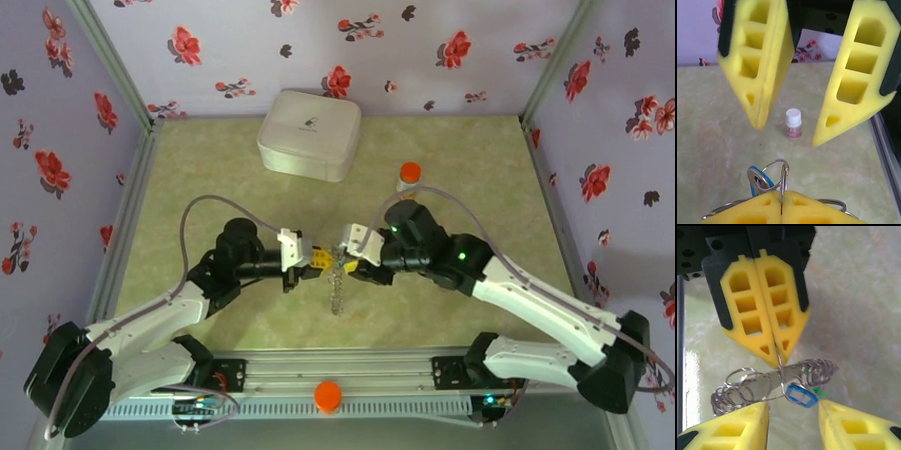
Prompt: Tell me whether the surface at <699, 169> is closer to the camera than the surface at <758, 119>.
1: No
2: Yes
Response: 1

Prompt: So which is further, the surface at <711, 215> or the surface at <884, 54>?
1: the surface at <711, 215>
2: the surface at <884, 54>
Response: 1

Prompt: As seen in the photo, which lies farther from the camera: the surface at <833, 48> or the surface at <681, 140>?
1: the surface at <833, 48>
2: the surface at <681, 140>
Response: 1

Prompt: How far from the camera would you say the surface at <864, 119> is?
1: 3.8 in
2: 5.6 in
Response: 1

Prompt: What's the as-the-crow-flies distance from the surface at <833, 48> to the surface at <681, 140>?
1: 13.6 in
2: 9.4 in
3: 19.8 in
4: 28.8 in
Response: 3

